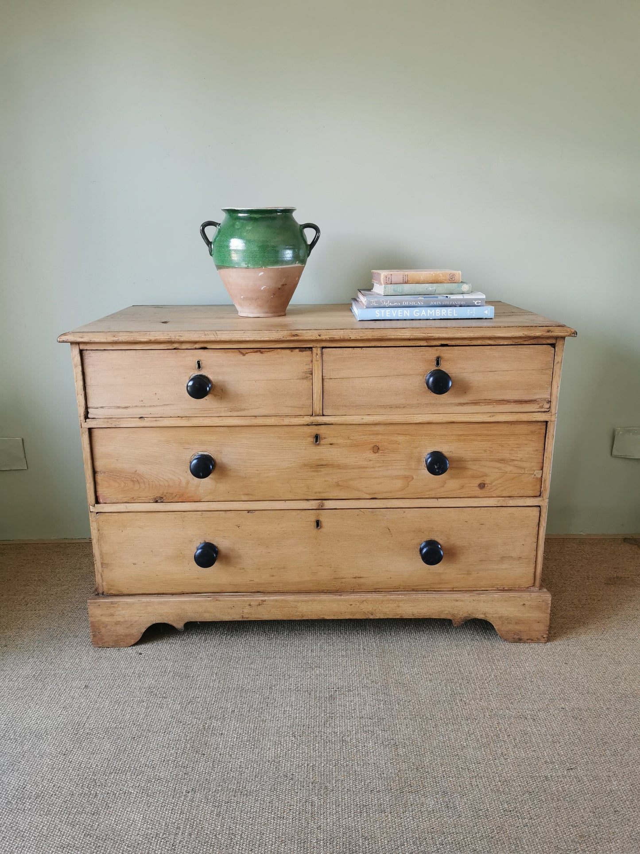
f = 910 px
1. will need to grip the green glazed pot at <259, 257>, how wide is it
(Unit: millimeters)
about 239 mm
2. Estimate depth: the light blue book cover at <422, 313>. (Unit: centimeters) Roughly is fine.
about 195 cm
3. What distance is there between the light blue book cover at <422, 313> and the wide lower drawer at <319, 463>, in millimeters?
about 390 mm
